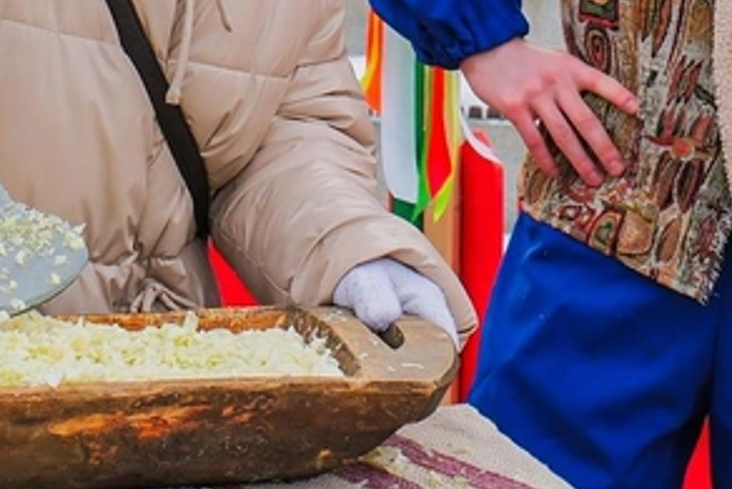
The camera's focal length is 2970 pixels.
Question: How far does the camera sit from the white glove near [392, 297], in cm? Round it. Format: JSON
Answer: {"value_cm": 218}

